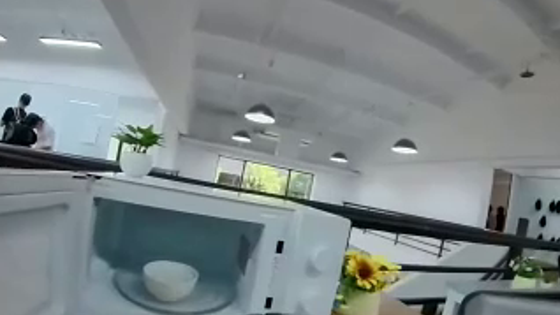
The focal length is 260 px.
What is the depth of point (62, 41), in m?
3.70
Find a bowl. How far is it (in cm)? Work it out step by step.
Location: (168, 278)
Opposite edges: (145, 282), (196, 282)
Span in the image = 196 - 145 = 51 px
Physical span ≈ 9.0 cm
Distance = focal length · physical span / span in the image = 260 · 9.0 / 51 = 45.9 cm
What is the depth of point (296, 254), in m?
0.42
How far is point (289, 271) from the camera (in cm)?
42.6
